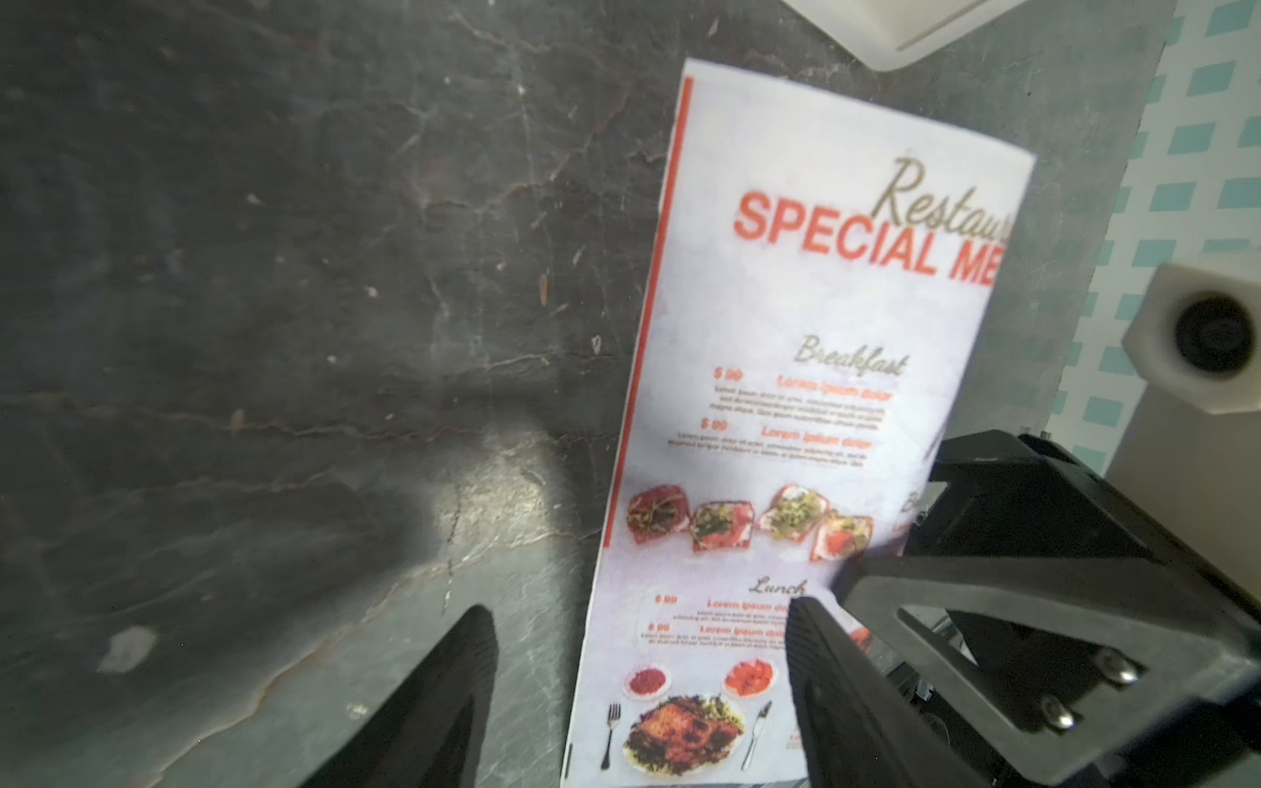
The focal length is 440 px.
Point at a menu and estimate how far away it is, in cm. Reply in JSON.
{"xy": [838, 209], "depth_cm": 10.1}
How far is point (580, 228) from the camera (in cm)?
11.6
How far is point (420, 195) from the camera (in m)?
0.09
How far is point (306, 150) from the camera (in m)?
0.08
